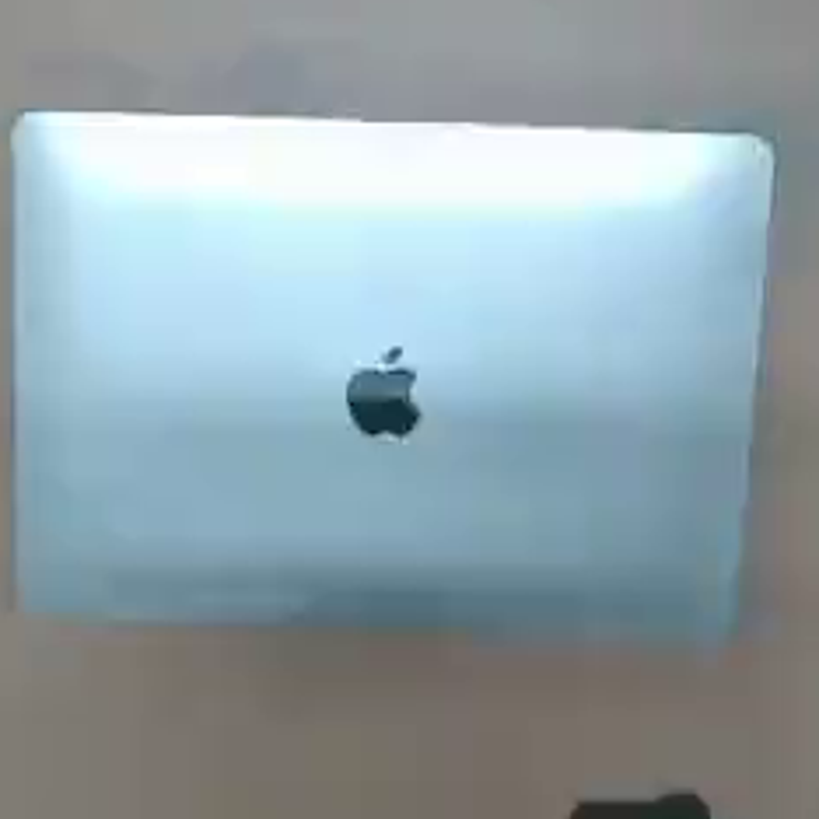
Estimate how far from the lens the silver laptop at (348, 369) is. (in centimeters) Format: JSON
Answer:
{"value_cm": 55.4}
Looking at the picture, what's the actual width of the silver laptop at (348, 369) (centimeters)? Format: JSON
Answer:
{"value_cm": 20.5}
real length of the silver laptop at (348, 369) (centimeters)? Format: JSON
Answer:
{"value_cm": 30.3}
